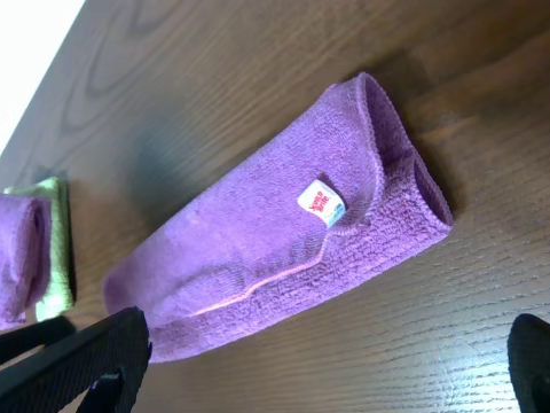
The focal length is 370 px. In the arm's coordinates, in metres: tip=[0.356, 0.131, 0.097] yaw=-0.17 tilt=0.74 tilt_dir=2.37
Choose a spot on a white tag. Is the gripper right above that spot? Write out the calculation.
White tag: at (320, 200)
Where the gripper would land: (459, 270)
Offset right in the image ~ -0.064 m
Offset up in the image ~ 0.033 m
Image right, in the arm's axes = (cos(yaw), sin(yaw)) = (cos(-0.17), sin(-0.17)) = (0.986, -0.169)
Image up, in the arm's axes = (-sin(yaw), cos(yaw)) = (0.169, 0.986)
Move = offset right * image right + offset up * image up = -0.064 * (0.986, -0.169) + 0.033 * (0.169, 0.986) = (-0.058, 0.043) m
Goal = tip + move = (0.356, 0.131) + (-0.058, 0.043) = (0.298, 0.174) m
Length of the move = sqrt((-0.058)**2 + 0.043**2) = 0.072 m
Lined up (within 0.02 m)? 0.072 >= 0.02, so no
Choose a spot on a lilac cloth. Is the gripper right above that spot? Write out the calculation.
Lilac cloth: at (243, 262)
Where the gripper would land: (459, 270)
Offset right in the image ~ -0.128 m
Offset up in the image ~ -0.008 m, ignoring height (the point only appears above the landing spot because of the viewpoint)
Image right, in the arm's axes = (cos(yaw), sin(yaw)) = (cos(-0.17), sin(-0.17)) = (0.986, -0.169)
Image up, in the arm's axes = (-sin(yaw), cos(yaw)) = (0.169, 0.986)
Move = offset right * image right + offset up * image up = -0.128 * (0.986, -0.169) + (-0.008) * (0.169, 0.986) = (-0.128, 0.014) m
Goal = tip + move = (0.356, 0.131) + (-0.128, 0.014) = (0.228, 0.145) m
Length of the move = sqrt((-0.128)**2 + 0.014**2) = 0.129 m
Lined up (within 0.02 m)? 0.129 >= 0.02, so no
